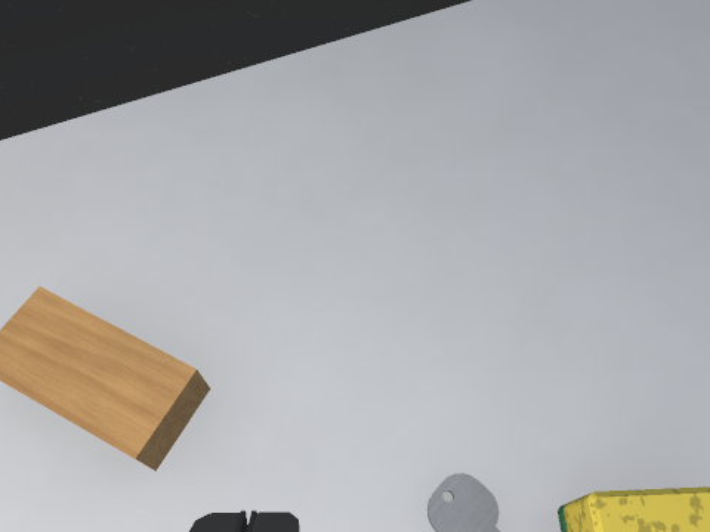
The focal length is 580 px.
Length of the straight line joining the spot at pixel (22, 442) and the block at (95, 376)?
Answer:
4 cm
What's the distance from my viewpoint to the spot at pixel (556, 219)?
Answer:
27 cm
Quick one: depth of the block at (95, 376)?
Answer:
21 cm
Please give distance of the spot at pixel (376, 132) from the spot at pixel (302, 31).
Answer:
141 cm
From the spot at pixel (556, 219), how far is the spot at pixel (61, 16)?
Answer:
173 cm
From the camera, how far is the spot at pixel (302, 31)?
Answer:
158 cm
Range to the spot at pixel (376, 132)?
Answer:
30 cm
